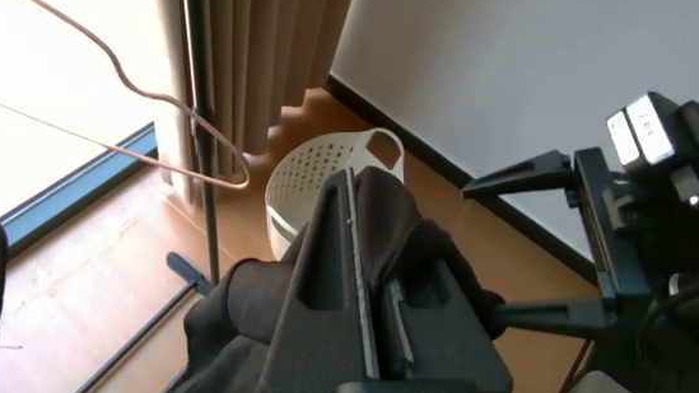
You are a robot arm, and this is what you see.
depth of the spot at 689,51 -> The estimated depth of the spot at 689,51 from the camera is 98.4 cm.
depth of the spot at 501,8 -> The estimated depth of the spot at 501,8 from the camera is 113.8 cm.
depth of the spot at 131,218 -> The estimated depth of the spot at 131,218 from the camera is 128.8 cm.
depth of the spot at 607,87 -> The estimated depth of the spot at 607,87 from the camera is 112.6 cm.
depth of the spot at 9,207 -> The estimated depth of the spot at 9,207 from the camera is 117.9 cm.
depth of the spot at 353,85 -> The estimated depth of the spot at 353,85 from the camera is 163.4 cm.
